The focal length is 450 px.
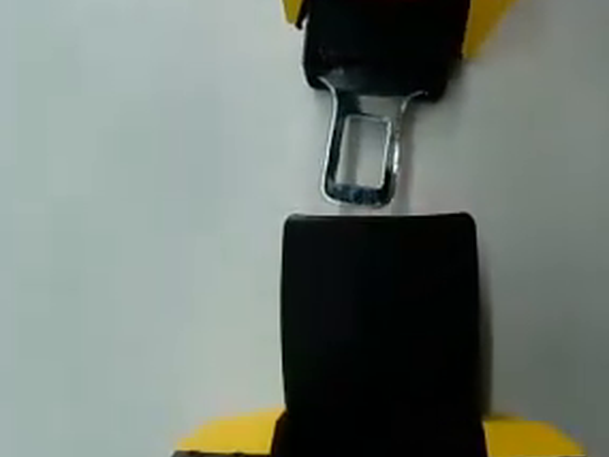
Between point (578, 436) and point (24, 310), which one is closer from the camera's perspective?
point (578, 436)

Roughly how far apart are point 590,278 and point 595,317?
0.013m

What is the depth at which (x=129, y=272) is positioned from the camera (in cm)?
15.4

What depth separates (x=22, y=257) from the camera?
16.5cm

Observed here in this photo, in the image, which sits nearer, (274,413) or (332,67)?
(274,413)

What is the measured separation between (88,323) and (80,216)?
4.1 cm

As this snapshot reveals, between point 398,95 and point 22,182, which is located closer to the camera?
point 398,95

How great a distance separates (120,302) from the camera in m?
0.152

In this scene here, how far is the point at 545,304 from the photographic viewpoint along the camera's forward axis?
0.126 meters

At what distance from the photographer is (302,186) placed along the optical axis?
0.150 meters

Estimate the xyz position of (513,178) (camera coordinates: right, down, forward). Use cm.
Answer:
(6.9, -1.6, 13.8)

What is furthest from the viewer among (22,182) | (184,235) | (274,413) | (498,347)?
(22,182)

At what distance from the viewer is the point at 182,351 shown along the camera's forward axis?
144 mm

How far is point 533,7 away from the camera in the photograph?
0.152 metres

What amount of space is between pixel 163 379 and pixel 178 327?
0.019 m

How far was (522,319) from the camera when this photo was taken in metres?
0.127

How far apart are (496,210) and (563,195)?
2.5 cm

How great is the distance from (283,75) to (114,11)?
0.103 m

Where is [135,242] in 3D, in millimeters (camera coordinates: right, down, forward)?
(-61, 6, 156)

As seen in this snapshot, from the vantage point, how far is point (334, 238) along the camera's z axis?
0.109m

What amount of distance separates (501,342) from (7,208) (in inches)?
8.05

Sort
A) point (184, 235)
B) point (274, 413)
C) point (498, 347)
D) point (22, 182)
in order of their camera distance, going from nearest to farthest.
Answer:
point (274, 413) → point (498, 347) → point (184, 235) → point (22, 182)

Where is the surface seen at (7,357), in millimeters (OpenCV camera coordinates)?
(-127, 55, 156)
